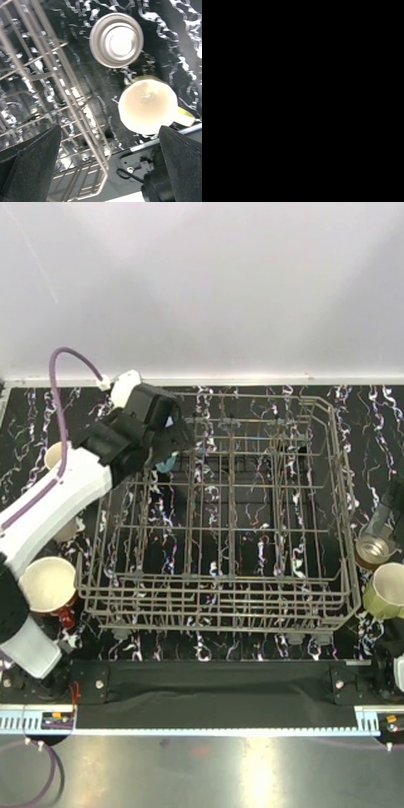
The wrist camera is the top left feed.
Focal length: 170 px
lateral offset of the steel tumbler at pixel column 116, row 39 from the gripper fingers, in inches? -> 0.5 in right
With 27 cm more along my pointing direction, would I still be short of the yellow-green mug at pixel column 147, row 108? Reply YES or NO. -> NO
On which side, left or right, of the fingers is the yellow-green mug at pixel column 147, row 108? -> right
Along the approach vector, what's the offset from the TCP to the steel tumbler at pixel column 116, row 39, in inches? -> 9.1 in
